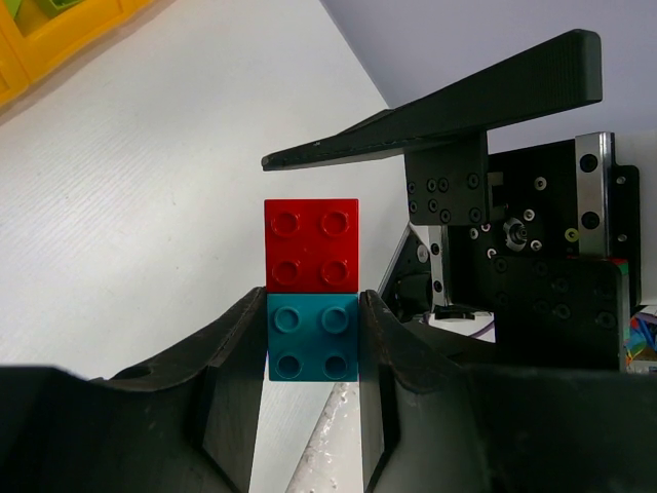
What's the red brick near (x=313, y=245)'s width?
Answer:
1.2 inches
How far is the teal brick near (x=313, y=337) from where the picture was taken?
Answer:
5.3 inches
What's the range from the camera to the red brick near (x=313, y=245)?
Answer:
5.2 inches
